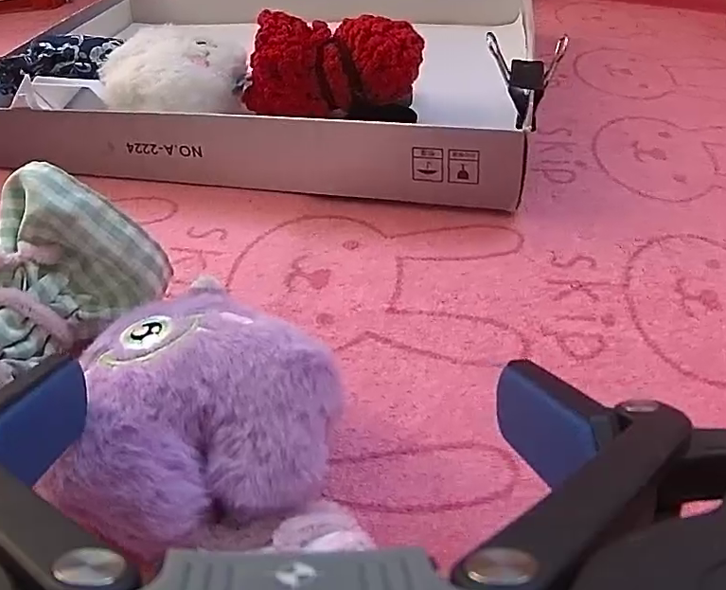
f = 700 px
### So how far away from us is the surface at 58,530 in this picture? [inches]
2.5 in.

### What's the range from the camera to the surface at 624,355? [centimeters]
21.0 cm.

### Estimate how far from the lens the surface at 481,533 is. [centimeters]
16.7 cm.

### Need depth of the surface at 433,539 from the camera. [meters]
0.167 m.

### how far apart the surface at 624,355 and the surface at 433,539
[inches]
3.4 in.

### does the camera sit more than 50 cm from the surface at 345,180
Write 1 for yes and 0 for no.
0

